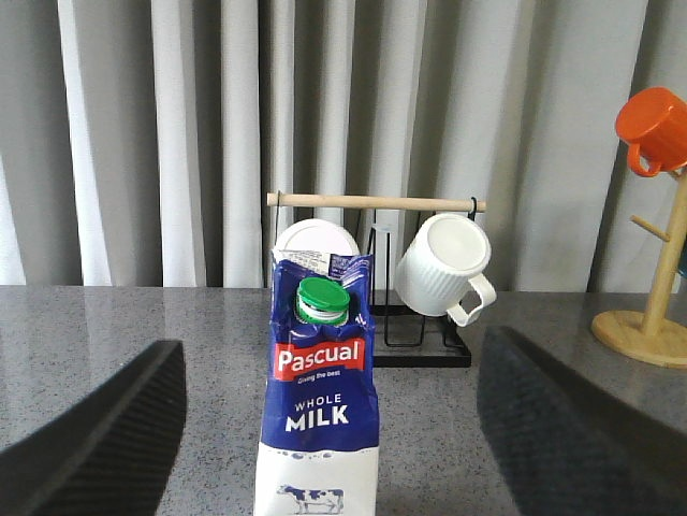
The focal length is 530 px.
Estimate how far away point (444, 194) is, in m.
0.770
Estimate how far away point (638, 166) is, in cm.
59.0
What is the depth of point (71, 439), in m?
0.077
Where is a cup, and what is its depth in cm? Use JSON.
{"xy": [447, 257], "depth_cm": 53.1}
